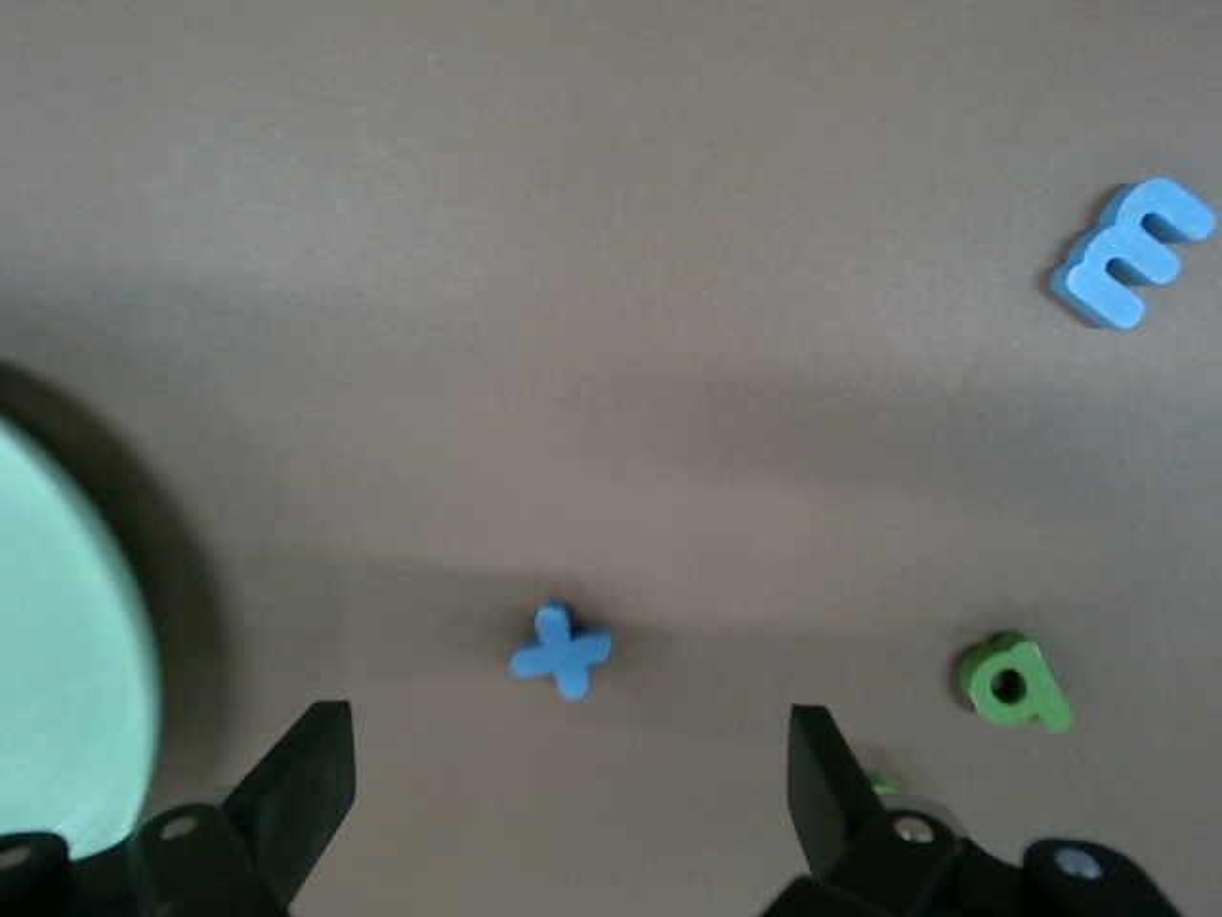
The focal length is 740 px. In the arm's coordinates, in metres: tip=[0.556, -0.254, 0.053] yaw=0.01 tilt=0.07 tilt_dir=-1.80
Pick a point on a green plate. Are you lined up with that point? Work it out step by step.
Green plate: pixel (79, 650)
Going straight down, the gripper lands at: (585, 646)
Error right in the image ~ -0.155 m
Error up in the image ~ 0.001 m
Image right, in the arm's axes = (cos(yaw), sin(yaw)) = (cos(0.01), sin(0.01)) = (1.000, 0.010)
Image up, in the arm's axes = (-sin(yaw), cos(yaw)) = (-0.010, 1.000)
Move = error right * image right + error up * image up = -0.155 * (1.000, 0.010) + 0.001 * (-0.010, 1.000) = (-0.155, -0.001) m
Target = tip + move = (0.556, -0.254) + (-0.155, -0.001) = (0.401, -0.255) m
Length of the move = sqrt((-0.155)**2 + (-0.001)**2) = 0.155 m
Lined up (within 0.02 m)? 0.155 >= 0.02, so no
